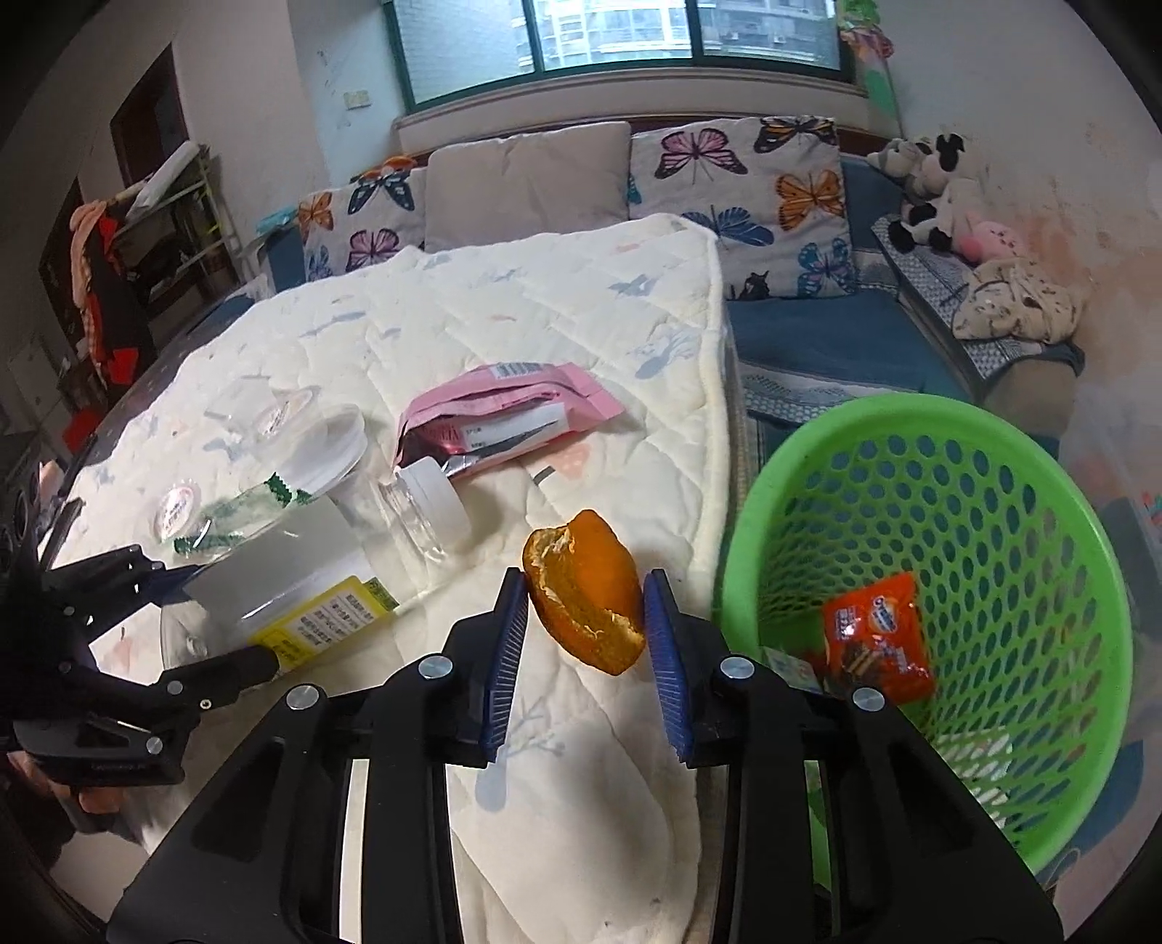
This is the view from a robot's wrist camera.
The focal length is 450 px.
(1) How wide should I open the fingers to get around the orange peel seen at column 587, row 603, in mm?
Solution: 31 millimetres.
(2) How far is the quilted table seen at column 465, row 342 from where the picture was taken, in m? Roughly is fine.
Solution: 0.33 metres.
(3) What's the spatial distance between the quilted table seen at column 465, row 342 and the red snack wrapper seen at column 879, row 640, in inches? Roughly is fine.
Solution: 16 inches.
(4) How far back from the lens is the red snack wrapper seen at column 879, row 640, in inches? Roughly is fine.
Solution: 11 inches.
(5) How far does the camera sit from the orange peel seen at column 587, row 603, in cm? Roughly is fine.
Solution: 12 centimetres.
